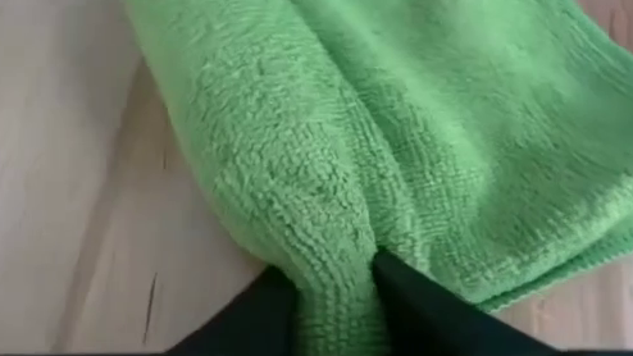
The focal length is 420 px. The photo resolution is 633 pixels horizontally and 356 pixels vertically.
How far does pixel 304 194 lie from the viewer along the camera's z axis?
94mm

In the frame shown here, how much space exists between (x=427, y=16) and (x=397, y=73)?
28 millimetres

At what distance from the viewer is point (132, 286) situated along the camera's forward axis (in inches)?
3.44

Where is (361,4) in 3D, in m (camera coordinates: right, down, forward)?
(0.014, -0.056, 0.137)

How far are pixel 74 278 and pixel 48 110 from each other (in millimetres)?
46

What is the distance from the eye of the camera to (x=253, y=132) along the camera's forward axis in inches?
3.89

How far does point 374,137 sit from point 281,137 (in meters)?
0.03

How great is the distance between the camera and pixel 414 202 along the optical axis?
10.8 cm

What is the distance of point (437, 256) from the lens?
0.10 m

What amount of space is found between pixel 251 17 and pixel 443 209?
0.239 feet

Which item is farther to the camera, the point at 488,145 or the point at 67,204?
the point at 488,145

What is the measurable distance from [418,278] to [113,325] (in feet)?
0.21

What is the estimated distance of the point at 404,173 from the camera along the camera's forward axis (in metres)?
0.11

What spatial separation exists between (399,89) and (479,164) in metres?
0.03

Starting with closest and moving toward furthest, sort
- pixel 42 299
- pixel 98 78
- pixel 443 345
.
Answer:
pixel 443 345 → pixel 42 299 → pixel 98 78

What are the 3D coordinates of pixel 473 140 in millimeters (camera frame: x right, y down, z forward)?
(45, -11, 122)

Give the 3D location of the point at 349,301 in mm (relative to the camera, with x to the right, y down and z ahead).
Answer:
(7, 25, 85)

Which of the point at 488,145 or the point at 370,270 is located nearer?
the point at 370,270

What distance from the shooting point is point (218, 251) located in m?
0.10

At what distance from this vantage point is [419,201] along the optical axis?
108 millimetres

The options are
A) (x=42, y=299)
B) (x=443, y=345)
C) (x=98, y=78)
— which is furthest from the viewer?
(x=98, y=78)

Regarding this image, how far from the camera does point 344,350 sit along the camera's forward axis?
0.271 feet
